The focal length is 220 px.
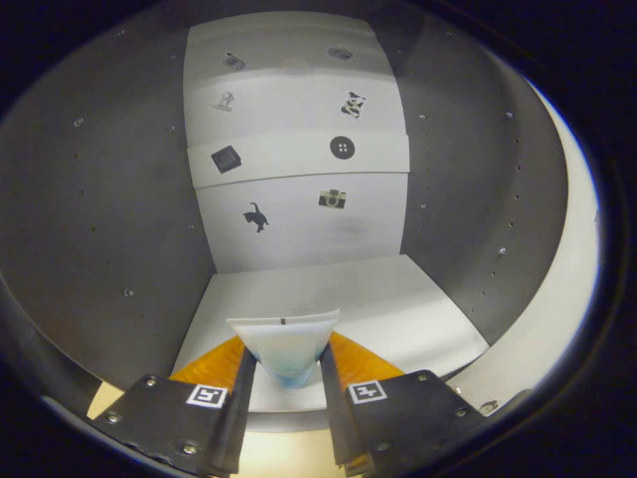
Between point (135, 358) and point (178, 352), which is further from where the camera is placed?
point (178, 352)

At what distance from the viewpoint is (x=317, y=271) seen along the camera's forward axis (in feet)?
1.131

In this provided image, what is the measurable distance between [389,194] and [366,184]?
1.91 inches

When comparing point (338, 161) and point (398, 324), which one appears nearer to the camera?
point (398, 324)

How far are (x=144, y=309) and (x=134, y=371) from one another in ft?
0.233

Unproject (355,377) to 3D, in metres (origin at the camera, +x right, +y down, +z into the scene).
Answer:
(0.020, 0.072, 0.080)

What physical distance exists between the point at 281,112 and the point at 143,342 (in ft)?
1.222

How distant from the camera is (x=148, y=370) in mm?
113

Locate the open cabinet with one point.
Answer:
(96, 218)

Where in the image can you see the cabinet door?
[561,293]

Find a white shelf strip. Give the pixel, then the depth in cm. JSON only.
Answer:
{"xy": [298, 159], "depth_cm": 31.1}

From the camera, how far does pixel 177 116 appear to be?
0.215 meters

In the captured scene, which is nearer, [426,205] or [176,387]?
[176,387]

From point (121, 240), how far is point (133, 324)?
0.085 m

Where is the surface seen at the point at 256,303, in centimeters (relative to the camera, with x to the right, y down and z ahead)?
(-8.1, 9.9, 26.9)

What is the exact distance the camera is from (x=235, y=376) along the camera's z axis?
75 mm

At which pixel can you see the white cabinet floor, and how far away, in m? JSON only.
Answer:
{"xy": [389, 313], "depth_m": 0.249}

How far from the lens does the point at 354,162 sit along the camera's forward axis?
0.330 m

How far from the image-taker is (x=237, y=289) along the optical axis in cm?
29.9

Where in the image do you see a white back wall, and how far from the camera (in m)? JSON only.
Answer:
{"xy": [298, 218], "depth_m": 0.350}

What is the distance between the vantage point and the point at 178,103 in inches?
8.27

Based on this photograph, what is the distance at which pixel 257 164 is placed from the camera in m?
0.301
